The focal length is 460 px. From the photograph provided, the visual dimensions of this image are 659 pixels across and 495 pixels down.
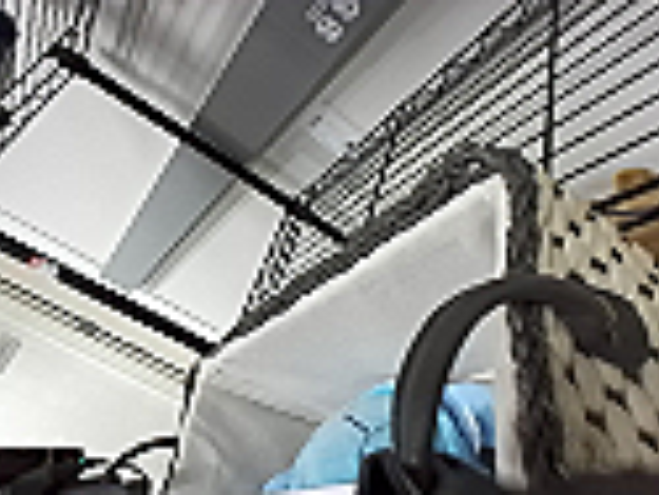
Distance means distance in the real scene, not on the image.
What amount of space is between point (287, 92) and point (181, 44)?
0.20 metres

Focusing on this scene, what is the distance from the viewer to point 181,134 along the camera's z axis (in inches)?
31.64

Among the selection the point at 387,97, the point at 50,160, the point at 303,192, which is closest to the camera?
the point at 387,97

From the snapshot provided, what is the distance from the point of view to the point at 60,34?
0.72 meters

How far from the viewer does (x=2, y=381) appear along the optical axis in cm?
235.8

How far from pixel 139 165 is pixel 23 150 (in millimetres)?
327

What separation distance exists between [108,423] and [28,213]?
5.662ft

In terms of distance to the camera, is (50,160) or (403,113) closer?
(403,113)

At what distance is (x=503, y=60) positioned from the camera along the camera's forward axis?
0.60 meters

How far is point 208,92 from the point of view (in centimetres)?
79.7

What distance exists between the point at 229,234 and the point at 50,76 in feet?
1.64

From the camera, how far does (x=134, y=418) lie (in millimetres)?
2732

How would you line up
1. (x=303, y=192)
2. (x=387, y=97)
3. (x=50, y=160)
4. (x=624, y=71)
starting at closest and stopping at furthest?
(x=624, y=71), (x=387, y=97), (x=303, y=192), (x=50, y=160)

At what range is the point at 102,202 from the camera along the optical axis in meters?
1.18

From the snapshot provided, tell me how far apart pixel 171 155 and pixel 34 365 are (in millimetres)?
2138

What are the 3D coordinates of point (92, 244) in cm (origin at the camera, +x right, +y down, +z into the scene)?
(-72.9, -0.8, 140.5)

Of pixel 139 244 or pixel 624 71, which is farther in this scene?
pixel 139 244

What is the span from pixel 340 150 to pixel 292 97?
149 millimetres

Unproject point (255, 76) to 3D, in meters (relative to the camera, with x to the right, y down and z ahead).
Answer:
(-0.111, -0.258, 0.695)

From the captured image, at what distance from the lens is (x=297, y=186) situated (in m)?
0.93

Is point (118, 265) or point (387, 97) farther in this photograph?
point (118, 265)

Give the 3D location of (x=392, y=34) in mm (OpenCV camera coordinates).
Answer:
(85, -287, 622)

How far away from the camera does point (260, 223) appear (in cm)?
103.7
